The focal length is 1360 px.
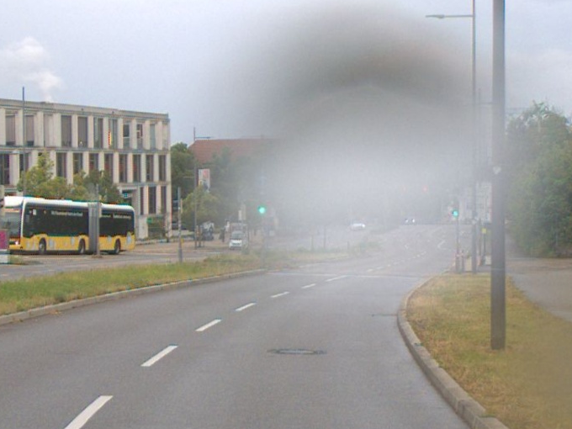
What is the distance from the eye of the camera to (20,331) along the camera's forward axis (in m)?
21.3

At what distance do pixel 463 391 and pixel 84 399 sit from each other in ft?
11.9

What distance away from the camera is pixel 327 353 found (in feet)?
61.2

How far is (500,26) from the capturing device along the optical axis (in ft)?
56.1

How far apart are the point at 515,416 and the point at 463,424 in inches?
24.6

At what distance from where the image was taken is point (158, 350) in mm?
18708

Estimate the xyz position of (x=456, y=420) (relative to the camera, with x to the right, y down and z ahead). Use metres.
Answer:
(1.48, 1.71, 11.85)

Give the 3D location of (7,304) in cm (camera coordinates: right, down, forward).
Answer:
(-532, 165, 2578)

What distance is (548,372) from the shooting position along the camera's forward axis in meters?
14.3

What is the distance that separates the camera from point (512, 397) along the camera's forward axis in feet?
41.6

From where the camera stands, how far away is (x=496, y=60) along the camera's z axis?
679 inches

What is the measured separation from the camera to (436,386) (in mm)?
14724

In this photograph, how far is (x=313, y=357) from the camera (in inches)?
718

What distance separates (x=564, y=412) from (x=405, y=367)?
5519mm

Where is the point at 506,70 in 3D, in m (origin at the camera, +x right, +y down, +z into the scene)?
(2.78, -1.73, 17.25)
